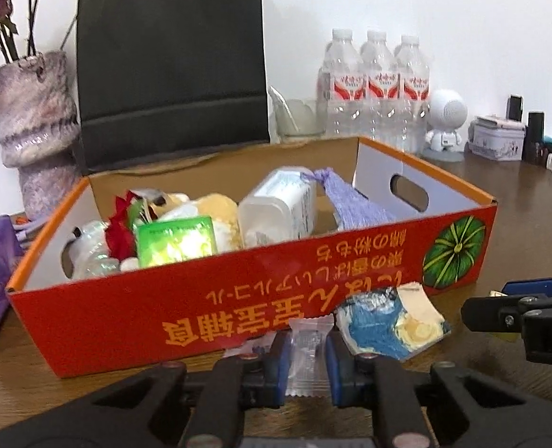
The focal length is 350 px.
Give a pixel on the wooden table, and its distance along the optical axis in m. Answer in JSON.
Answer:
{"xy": [548, 230], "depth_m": 0.322}

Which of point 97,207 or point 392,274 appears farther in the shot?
point 97,207

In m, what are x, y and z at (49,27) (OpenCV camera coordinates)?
(-0.372, -0.323, 0.420)

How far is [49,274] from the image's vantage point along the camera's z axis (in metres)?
0.208

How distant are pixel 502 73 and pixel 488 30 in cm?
10.1

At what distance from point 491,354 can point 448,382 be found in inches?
5.58

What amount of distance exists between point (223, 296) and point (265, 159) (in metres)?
0.234

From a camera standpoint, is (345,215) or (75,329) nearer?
(75,329)

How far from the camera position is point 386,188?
1.204 ft

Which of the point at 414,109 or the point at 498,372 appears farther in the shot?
the point at 414,109

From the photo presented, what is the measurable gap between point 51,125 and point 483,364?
531 mm

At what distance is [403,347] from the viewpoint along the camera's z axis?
18.3 centimetres

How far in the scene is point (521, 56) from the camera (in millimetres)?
587

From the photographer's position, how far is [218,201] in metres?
0.276

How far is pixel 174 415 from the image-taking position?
76mm

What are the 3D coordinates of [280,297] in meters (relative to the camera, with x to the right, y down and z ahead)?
(0.002, 0.041, 0.195)

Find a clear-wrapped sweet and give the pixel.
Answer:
[306, 371]

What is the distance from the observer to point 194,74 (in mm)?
415

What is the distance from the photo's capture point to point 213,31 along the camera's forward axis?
1.302 ft
